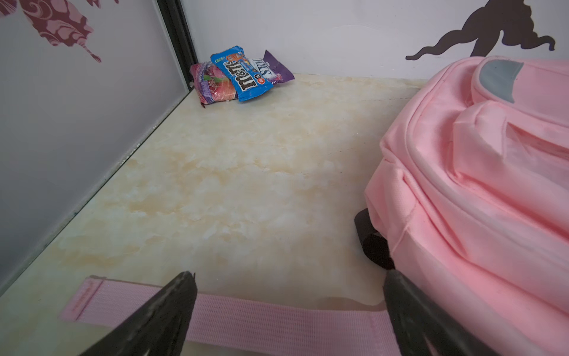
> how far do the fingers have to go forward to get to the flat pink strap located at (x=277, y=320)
0.017 m.
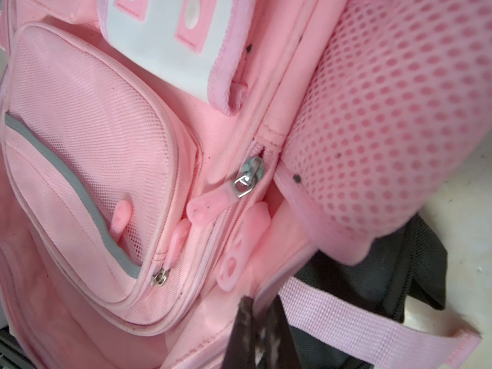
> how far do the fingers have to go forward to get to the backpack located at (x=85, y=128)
0.095 m.
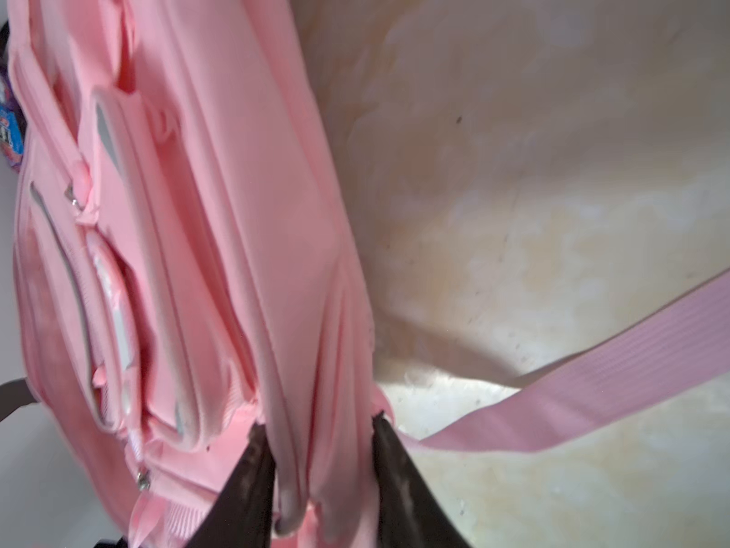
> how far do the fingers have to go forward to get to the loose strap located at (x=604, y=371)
0.042 m.
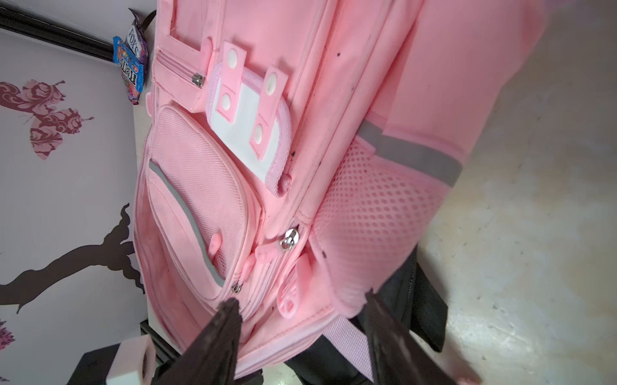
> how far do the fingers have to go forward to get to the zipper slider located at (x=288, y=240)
0.057 m.
